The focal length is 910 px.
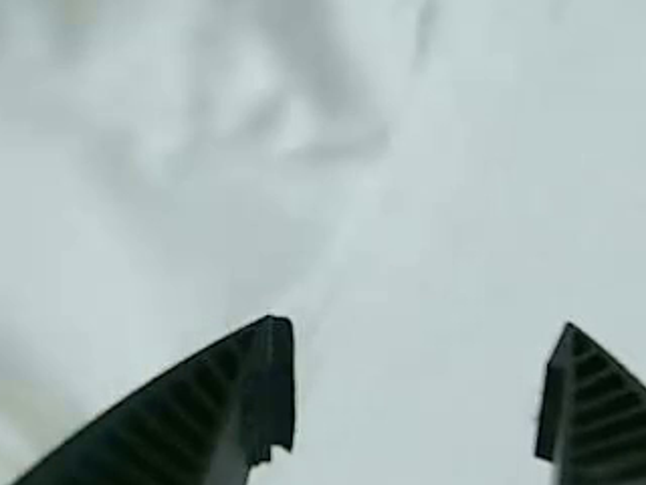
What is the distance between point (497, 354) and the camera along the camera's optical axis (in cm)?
25.8

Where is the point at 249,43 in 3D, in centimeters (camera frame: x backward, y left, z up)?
(-22.5, 1.8, 4.9)

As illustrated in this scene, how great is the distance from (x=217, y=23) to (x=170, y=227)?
0.052 meters

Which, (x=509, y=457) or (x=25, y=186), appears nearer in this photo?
(x=25, y=186)

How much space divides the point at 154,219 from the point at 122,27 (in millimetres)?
47

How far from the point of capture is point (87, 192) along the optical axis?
0.731 ft

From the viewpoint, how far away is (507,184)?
250mm

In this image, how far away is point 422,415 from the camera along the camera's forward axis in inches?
10.06

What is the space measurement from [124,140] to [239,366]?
0.115 m

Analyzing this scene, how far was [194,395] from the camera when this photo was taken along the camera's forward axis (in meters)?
0.115

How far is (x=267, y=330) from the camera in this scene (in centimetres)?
13.0

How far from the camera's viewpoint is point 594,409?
0.108 meters

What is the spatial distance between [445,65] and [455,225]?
0.142ft

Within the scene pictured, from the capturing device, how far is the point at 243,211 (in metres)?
0.233

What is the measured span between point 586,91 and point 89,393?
0.155 meters

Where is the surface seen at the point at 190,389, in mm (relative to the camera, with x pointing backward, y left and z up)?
(-116, 17, -19)

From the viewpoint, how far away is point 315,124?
233 millimetres

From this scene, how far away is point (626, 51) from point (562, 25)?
0.070ft

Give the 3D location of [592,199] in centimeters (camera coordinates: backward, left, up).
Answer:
(-25.6, -7.6, 1.2)
